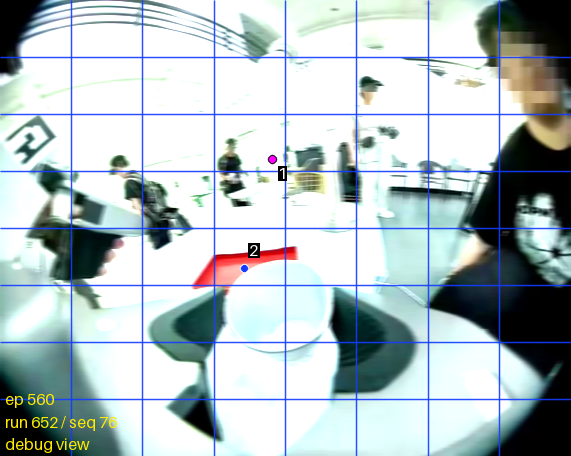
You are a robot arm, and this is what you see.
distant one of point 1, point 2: point 1
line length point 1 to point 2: 257.5 cm
